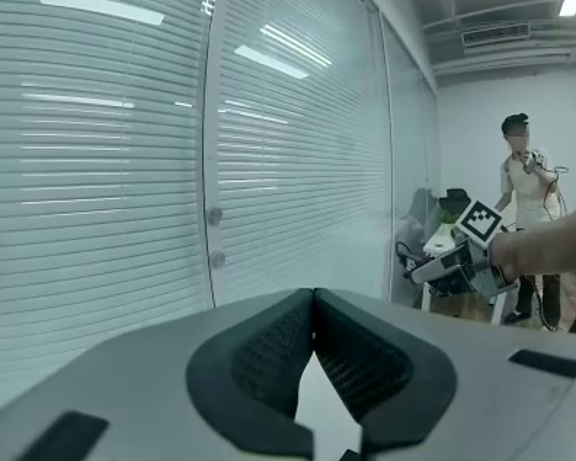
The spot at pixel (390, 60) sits 112.4 centimetres from the camera.
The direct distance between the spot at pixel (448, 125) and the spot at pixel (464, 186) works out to 97.1 centimetres.
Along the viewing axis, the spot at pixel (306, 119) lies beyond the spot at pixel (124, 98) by 34.1 centimetres.
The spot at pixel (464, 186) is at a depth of 258.8 centimetres.
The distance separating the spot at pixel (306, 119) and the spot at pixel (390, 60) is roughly 112.6 centimetres.
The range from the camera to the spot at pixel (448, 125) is 252.1 centimetres.
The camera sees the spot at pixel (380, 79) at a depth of 103.7 centimetres.
